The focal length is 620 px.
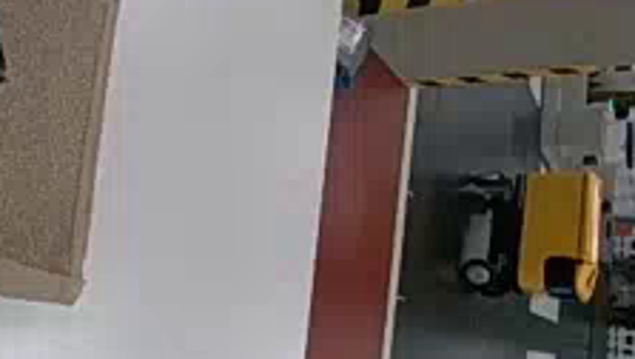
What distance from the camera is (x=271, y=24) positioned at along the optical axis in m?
0.49

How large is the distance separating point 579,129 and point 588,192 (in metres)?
2.89

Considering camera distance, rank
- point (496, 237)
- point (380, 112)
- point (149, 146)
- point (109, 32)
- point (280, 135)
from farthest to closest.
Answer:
point (496, 237) → point (380, 112) → point (280, 135) → point (149, 146) → point (109, 32)

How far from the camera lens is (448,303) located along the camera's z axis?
154.27 inches

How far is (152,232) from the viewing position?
0.36 metres

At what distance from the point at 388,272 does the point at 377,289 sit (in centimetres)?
15.2

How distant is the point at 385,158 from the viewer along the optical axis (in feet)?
9.92

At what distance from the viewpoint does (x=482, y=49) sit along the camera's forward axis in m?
2.61

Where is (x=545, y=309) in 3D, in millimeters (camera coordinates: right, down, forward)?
(2524, 1464, 7103)

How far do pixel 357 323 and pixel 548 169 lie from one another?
185.82 inches

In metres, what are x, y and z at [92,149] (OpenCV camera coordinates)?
(-0.114, -0.015, 0.305)

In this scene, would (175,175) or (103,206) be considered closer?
(103,206)

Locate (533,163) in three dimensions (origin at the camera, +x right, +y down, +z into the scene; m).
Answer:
(2.099, -0.137, 6.357)

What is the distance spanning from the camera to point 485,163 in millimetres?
4670

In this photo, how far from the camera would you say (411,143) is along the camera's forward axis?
330.5 centimetres

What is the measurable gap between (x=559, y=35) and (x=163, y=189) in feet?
7.71

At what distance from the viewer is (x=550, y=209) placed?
12.771 ft

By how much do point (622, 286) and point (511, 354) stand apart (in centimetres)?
940.2

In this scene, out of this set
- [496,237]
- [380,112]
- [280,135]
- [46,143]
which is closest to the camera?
[46,143]

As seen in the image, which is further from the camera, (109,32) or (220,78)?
(220,78)

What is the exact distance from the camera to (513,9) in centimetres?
230.3

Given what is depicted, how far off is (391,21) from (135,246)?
2.27m
